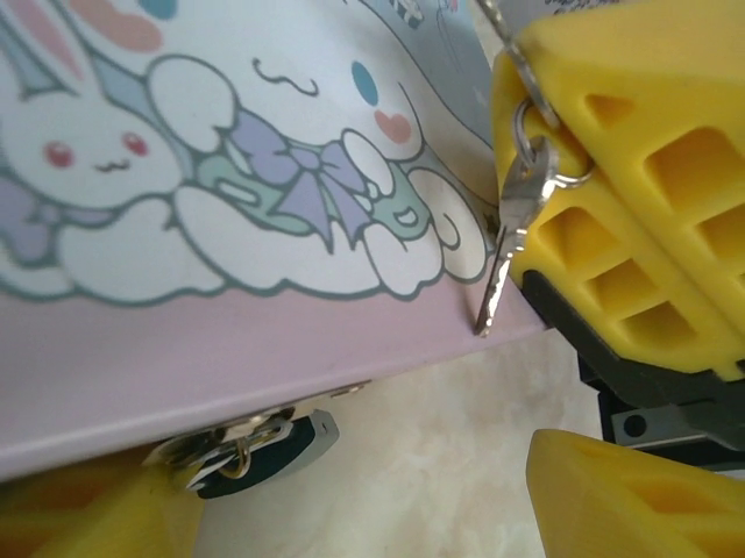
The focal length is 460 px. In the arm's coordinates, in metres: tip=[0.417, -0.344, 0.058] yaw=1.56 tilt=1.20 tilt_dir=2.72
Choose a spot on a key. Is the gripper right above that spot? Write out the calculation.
Key: pixel (531, 183)
Spot straight below the gripper: (255, 474)
Error right in the image ≈ -0.018 m (measured parallel to the ground, though from here the point appears right of the landing spot)
Error up in the image ≈ 0.027 m
Image right, in the arm's axes = (cos(yaw), sin(yaw)) = (cos(1.56), sin(1.56)) = (0.011, 1.000)
Image up, in the arm's axes = (-sin(yaw), cos(yaw)) = (-1.000, 0.011)
Move = error right * image right + error up * image up = -0.018 * (0.011, 1.000) + 0.027 * (-1.000, 0.011) = (-0.027, -0.018) m
New position = tip + move = (0.417, -0.344) + (-0.027, -0.018) = (0.390, -0.362) m
Distance to move = sqrt((-0.027)^2 + (-0.018)^2) = 0.032 m
Lined up (within 0.02 m)? 0.032 >= 0.02, so no
